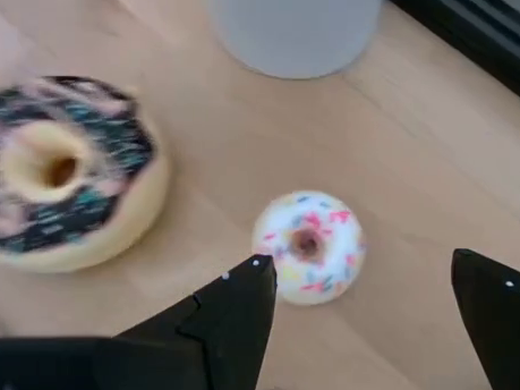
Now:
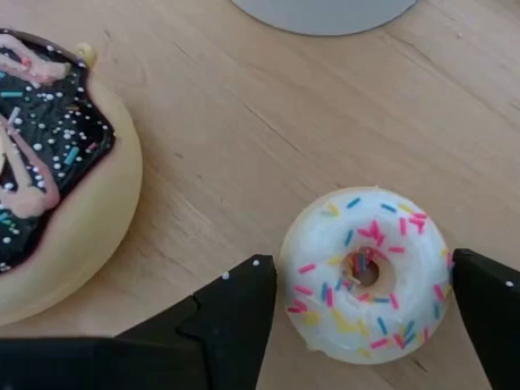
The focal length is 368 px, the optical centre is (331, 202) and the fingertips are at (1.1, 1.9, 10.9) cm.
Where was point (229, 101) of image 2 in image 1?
[228, 126]
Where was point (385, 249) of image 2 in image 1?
[320, 231]
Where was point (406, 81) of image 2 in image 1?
[352, 113]
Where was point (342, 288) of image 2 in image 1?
[288, 253]
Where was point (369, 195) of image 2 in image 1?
[314, 195]
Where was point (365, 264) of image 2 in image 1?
[308, 239]
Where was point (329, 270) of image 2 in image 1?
[282, 240]
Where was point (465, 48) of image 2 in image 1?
[393, 89]
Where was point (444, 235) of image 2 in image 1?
[362, 223]
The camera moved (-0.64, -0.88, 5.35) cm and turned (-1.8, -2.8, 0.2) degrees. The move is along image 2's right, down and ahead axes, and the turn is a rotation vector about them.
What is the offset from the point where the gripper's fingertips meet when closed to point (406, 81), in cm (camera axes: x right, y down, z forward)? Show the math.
Match in image 1: (352, 113)
Lens distortion: small
With the camera's turn undone = (352, 113) rotated by (1.8, 2.8, -0.2) degrees = (370, 100)
Parallax in x = 370 - 406 = -36 px
Pixels from centre = 370 - 331 = 39 px
Depth = (focal length · move right - pixels from centre · move ahead) / parallax = (368 · (-0.64) - 39 · 5.35) / (-36) = (-235.52 - 208.65) / (-36) = -444.17 / (-36) = 12.3 cm
Right of the camera = (x - centre x) · depth / focal length = (406 - 331) · 12.3 / 368 = 2.5 cm
Down from the camera = (y - centre y) · depth / focal length = (81 - 202) · 12.3 / 368 = -4.0 cm
From the fingertips = (right, down, depth) - fingertips = (2.5, -4.0, 12.3) - (1.1, 1.9, 10.9) = (1.4, -5.9, 1.4) cm
Between the fingers? no
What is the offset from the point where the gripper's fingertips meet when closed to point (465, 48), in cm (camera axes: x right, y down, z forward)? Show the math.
Match in image 1: (393, 89)
Lens distortion: small
With the camera's turn undone = (393, 89) rotated by (1.8, 2.8, -0.2) degrees = (412, 75)
Parallax in x = 412 - 465 = -53 px
Pixels from centre = 412 - 331 = 81 px
Depth = (focal length · move right - pixels from centre · move ahead) / parallax = (368 · (-0.64) - 81 · 5.35) / (-53) = (-235.52 - 433.35) / (-53) = -668.87 / (-53) = 12.6 cm
Right of the camera = (x - centre x) · depth / focal length = (465 - 331) · 12.6 / 368 = 4.6 cm
Down from the camera = (y - centre y) · depth / focal length = (48 - 202) · 12.6 / 368 = -5.3 cm
From the fingertips = (right, down, depth) - fingertips = (4.6, -5.3, 12.6) - (1.1, 1.9, 10.9) = (3.5, -7.2, 1.7) cm
Between the fingers? no
